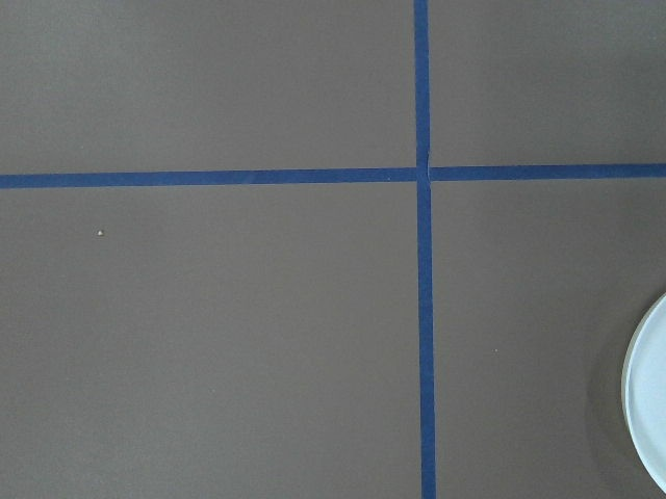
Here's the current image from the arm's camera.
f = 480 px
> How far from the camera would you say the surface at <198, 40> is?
35.0 cm
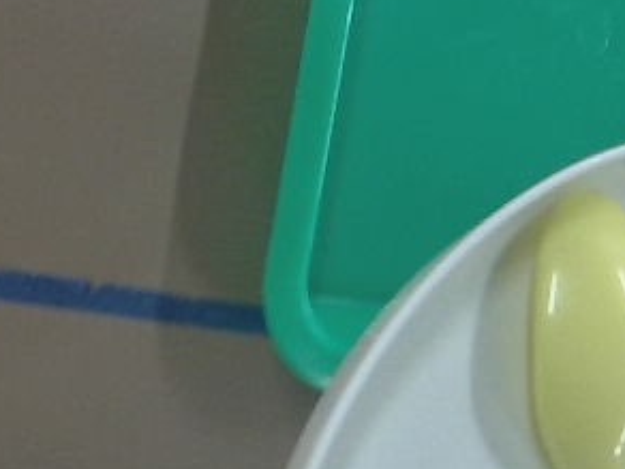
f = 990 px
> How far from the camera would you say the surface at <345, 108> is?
33.9 cm
